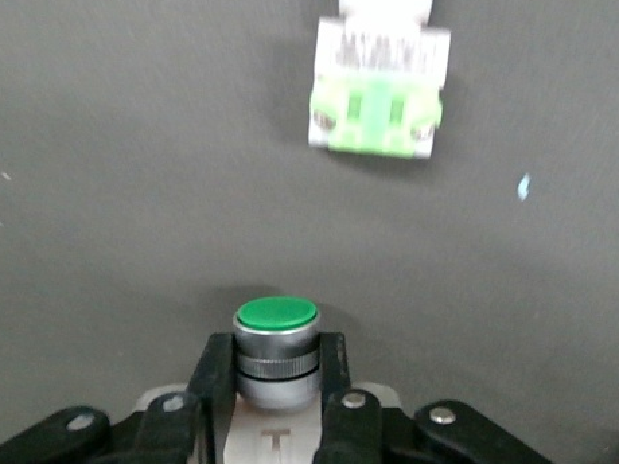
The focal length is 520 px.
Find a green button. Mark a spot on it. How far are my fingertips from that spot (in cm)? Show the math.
Where the fingertips would meet: pixel (278, 387), depth ≈ 16.4 cm
Green button: pixel (272, 312), depth ≈ 16.1 cm
Ahead = object depth - fingertip depth = 16.1 - 16.4 = -0.3 cm
Right of the fingertips ≈ -0.2 cm
Down from the fingertips ≈ -2.4 cm
Distance = √(ahead² + right² + down²) = √((-0.3)² + (-0.2)² + (-2.4)²) = 2.4 cm
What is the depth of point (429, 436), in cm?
10.5
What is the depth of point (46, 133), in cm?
17.9
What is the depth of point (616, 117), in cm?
16.8
